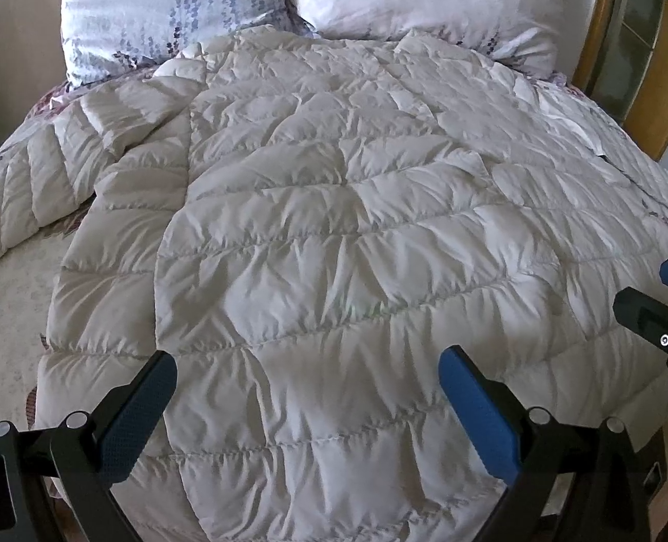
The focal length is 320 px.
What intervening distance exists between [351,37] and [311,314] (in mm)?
438

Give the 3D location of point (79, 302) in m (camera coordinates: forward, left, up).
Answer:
(0.120, 0.127, -0.017)

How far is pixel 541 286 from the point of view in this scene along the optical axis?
0.130 m

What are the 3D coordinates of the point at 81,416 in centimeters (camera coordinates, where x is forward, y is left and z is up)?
(6.0, 6.9, -4.2)

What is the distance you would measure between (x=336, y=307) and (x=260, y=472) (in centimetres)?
7.6

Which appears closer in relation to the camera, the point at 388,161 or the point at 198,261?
the point at 198,261

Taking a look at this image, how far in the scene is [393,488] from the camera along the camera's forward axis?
9.9 cm

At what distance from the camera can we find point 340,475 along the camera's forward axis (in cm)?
10.1

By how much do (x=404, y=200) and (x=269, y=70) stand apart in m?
0.229

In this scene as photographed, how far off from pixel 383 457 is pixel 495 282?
9.3 centimetres

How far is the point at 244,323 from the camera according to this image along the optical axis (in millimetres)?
130

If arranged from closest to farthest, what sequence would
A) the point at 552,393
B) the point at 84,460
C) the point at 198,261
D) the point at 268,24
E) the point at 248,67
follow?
the point at 84,460 < the point at 552,393 < the point at 198,261 < the point at 248,67 < the point at 268,24

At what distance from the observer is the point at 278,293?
0.136m

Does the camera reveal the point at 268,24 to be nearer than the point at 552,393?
No

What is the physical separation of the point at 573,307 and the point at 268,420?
0.157 meters

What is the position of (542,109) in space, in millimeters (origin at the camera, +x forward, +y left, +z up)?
(306, -277, 204)

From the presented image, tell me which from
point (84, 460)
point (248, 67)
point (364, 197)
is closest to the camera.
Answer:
point (84, 460)

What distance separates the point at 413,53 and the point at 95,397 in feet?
1.570

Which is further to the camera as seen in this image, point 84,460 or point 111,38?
point 111,38

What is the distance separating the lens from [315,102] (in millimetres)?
237

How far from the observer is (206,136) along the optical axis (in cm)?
21.3

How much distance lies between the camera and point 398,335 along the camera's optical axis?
12.6 centimetres

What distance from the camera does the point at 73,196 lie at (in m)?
0.183
